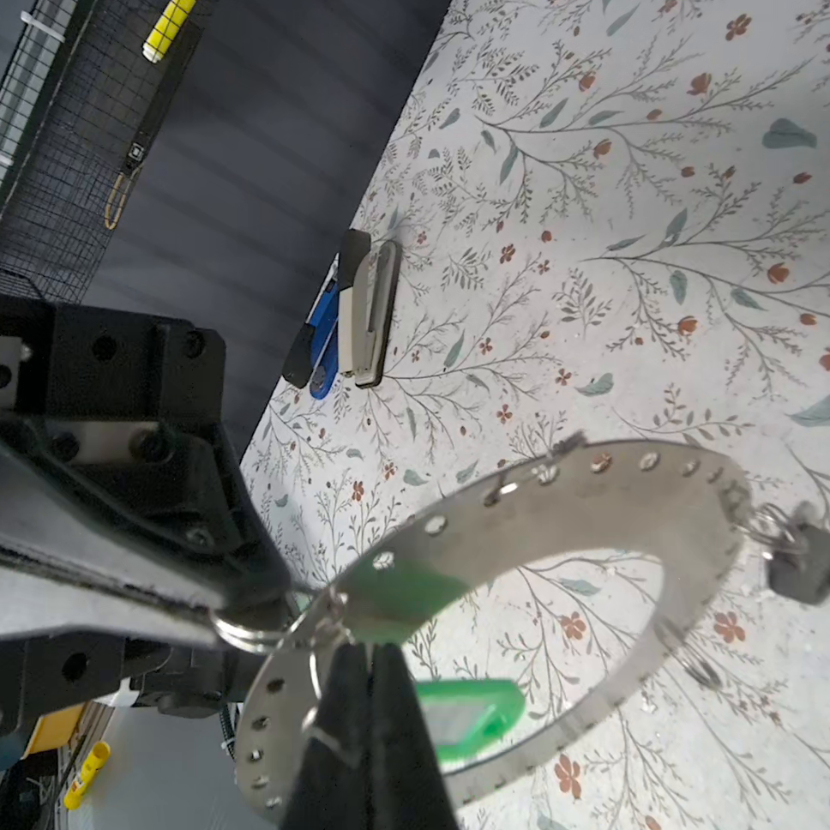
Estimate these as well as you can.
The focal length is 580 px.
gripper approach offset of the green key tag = 2.7 cm
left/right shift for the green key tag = right: 2.6 cm
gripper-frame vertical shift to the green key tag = down: 5.0 cm
